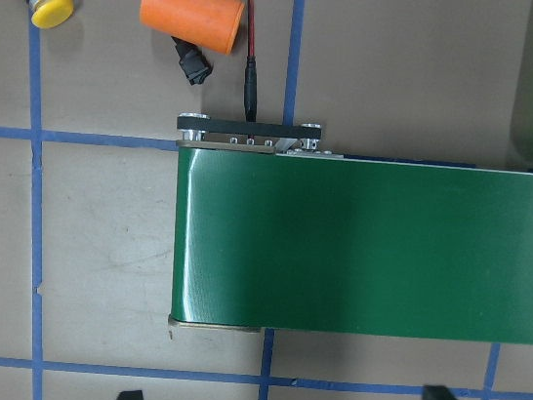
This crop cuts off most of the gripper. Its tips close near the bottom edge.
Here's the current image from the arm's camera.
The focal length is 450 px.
* **the orange cylinder lateral position vs fingertips (inches; count left as positive):** 1.7
* **forward end effector travel left to the orange cylinder (inches):** 9.4
